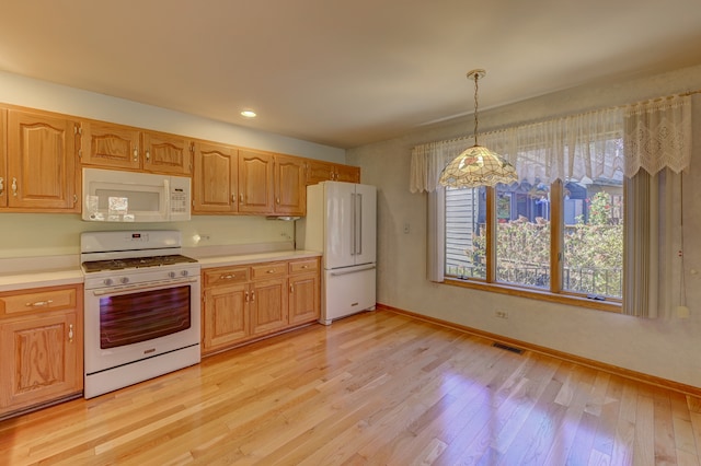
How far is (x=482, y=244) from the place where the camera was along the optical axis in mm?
3705

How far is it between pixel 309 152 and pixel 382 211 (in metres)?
1.37

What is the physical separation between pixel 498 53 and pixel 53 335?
370 centimetres

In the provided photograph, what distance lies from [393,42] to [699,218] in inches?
103

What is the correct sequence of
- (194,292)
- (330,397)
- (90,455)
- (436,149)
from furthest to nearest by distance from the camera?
(436,149)
(194,292)
(330,397)
(90,455)

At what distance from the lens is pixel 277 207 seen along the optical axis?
3.88 meters

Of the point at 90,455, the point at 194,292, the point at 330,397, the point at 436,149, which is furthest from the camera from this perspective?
the point at 436,149

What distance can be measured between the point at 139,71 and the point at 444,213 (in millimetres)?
3397

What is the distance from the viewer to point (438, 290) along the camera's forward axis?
3994 mm

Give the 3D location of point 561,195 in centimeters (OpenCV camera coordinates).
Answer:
(207, -37, 308)

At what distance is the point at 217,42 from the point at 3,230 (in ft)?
7.55

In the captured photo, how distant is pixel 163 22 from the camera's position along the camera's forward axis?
1820 millimetres

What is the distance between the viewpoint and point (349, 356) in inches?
122

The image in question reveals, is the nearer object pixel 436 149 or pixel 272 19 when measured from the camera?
pixel 272 19

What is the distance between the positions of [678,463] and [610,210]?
1.89 m

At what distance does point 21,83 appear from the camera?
98.1 inches

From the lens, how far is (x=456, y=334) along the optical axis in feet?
12.0

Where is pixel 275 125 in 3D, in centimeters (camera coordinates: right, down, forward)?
(-90, -129, 377)

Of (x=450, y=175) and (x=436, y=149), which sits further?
(x=436, y=149)

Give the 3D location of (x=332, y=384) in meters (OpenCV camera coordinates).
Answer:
(-0.15, 1.24, 2.56)

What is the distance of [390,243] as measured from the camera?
14.9ft

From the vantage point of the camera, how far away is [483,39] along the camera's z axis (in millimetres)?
2000

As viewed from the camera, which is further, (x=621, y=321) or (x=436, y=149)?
(x=436, y=149)
